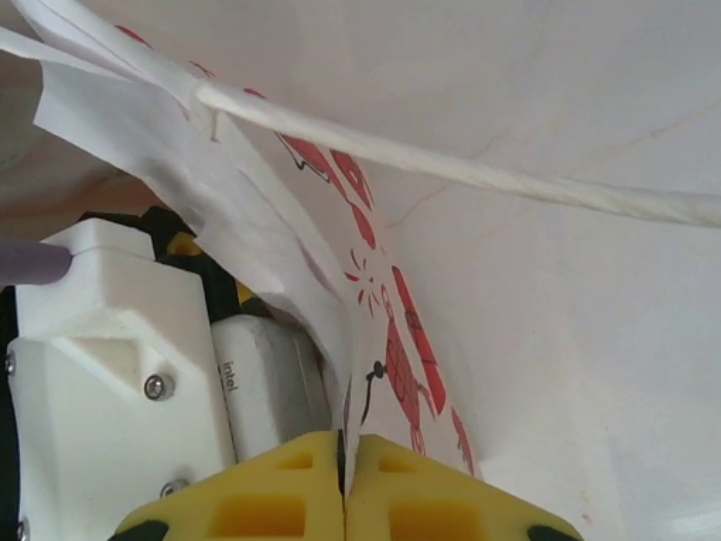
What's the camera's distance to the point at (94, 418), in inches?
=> 4.6 in from the camera.
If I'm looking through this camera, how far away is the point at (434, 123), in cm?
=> 34.4 cm or so.
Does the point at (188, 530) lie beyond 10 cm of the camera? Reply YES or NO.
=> NO
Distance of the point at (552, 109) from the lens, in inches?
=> Maybe 13.4 in.
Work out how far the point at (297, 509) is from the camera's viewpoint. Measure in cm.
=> It's roughly 7.0 cm from the lens.
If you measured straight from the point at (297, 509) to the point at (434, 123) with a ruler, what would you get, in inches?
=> That's roughly 12.0 in.
